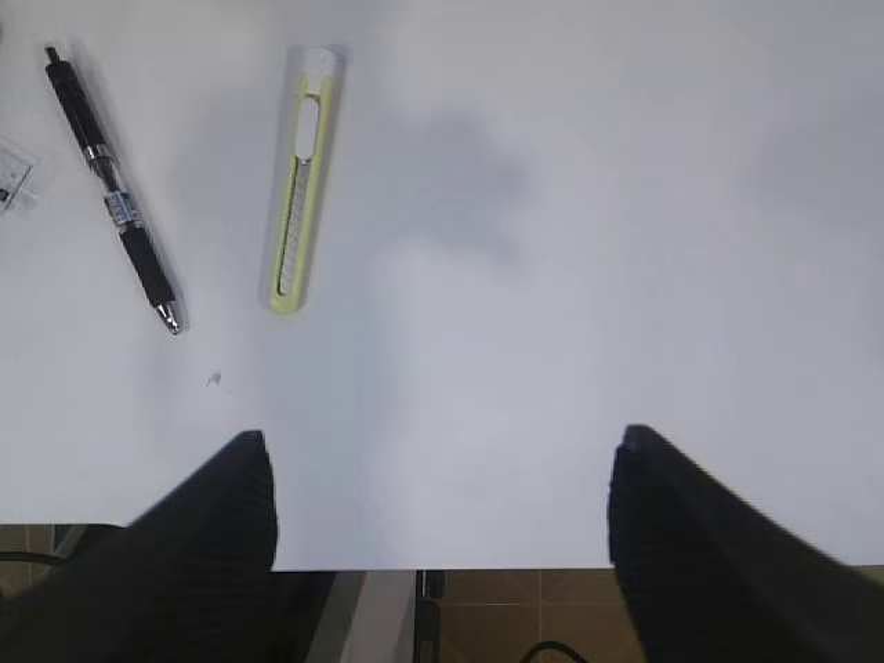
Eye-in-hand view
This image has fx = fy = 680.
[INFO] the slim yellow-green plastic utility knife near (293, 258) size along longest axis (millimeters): 127
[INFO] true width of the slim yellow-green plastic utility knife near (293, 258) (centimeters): 1.6
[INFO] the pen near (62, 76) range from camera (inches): 12.5
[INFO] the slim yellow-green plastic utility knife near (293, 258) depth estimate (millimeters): 328
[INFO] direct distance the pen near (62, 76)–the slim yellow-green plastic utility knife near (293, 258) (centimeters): 13.4
